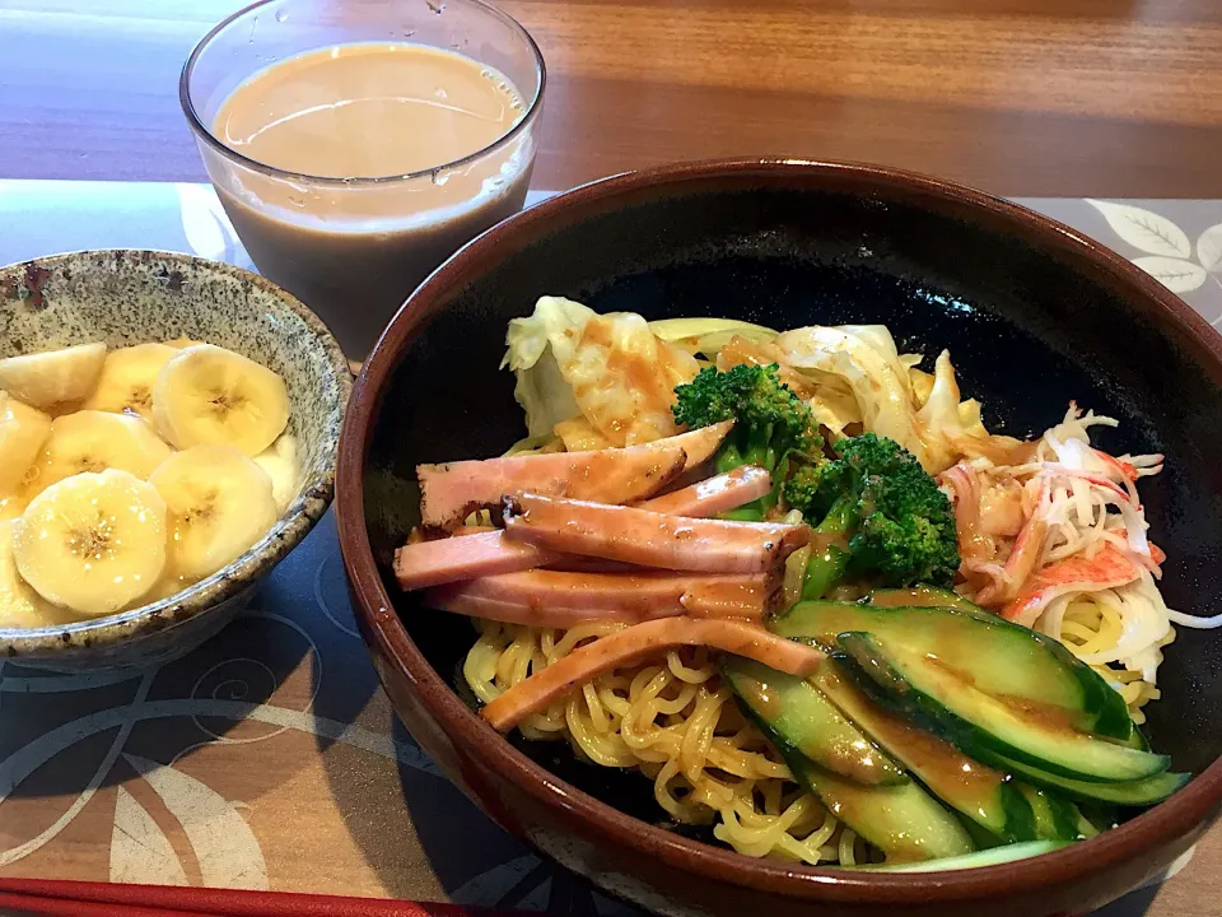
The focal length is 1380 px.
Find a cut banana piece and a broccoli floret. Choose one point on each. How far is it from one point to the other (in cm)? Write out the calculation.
Cut banana piece: pixel (93, 541), depth ≈ 29.4 cm
Broccoli floret: pixel (875, 517), depth ≈ 27.6 cm
Offset across the image ≈ 16.4 cm
Depth offset = 29.4 − 27.6 = 1.8 cm
Distance = √(offset across the image² + depth offset²) = √(16.4² + 1.8²) = 16.5 cm
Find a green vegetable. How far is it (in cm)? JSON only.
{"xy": [976, 657], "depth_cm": 26.1}
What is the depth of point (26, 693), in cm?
30.1
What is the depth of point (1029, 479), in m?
0.306
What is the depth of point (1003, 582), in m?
0.287
